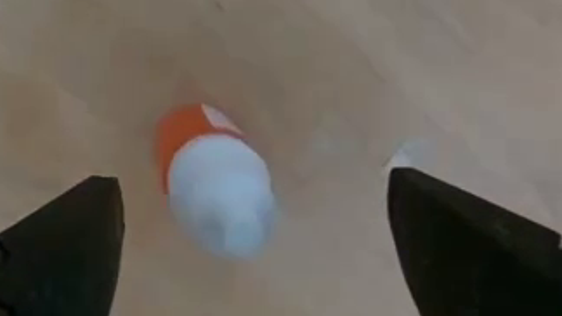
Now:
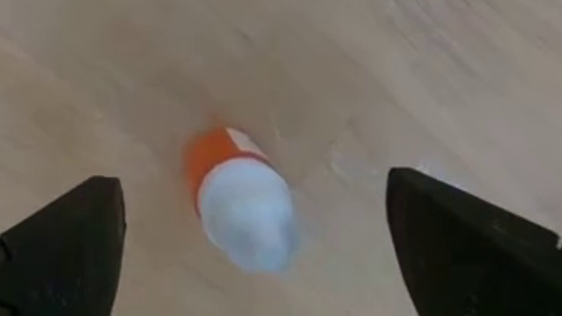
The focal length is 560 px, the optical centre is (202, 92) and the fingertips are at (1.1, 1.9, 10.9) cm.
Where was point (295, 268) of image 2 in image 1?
[273, 250]
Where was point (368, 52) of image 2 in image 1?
[354, 24]
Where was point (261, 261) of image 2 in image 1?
[235, 243]
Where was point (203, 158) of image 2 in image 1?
[173, 135]
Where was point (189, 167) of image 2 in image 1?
[158, 145]
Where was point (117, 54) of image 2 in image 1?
[79, 26]
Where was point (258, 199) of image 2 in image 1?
[233, 178]
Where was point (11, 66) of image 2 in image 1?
out of view
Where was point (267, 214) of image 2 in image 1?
[243, 194]
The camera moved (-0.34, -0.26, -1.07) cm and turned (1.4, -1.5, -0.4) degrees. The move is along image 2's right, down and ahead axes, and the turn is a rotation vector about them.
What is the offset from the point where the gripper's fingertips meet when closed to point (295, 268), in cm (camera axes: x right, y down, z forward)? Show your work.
Match in image 1: (273, 250)
Lens distortion: small
Without the rotation = (273, 250) rotated by (-1.4, 1.5, 0.4) degrees = (287, 266)
Disparity in x = 287 - 295 = -8 px, too small to triangulate
Depth by eye: about 15.4 cm
Right of the camera = (x - centre x) * depth / focal length = (295 - 202) * 15.4 / 560 = 2.6 cm
Down from the camera = (y - centre y) * depth / focal length = (268 - 92) * 15.4 / 560 = 4.8 cm
From the fingertips = (right, down, depth) - fingertips = (2.6, 4.8, 15.4) - (1.1, 1.9, 10.9) = (1.5, 2.9, 4.5) cm
Would closing now pinch that exact spot? no
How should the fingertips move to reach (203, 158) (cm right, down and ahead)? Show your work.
Match in image 1: (173, 135)
Lens distortion: small
Without the rotation = (173, 135) rotated by (-1.4, 1.5, 0.4) degrees = (187, 149)
Disparity in x = 187 - 203 = -16 px
Pixels from centre = 187 - 202 = -15 px
Depth = (focal length * move right - pixels from centre * move ahead) / disparity = (560 * (-0.34) - (-15) * (-1.07)) / (-16) = (-190.4 - 16.05) / (-16) = -206.45 / (-16) = 12.9 cm
Right of the camera = (x - centre x) * depth / focal length = (203 - 202) * 12.9 / 560 = 0.0 cm
Down from the camera = (y - centre y) * depth / focal length = (158 - 92) * 12.9 / 560 = 1.5 cm
From the fingertips = (right, down, depth) - fingertips = (0.0, 1.5, 12.9) - (1.1, 1.9, 10.9) = (-1.1, -0.4, 2.0) cm
Would closing now pinch that exact spot? no
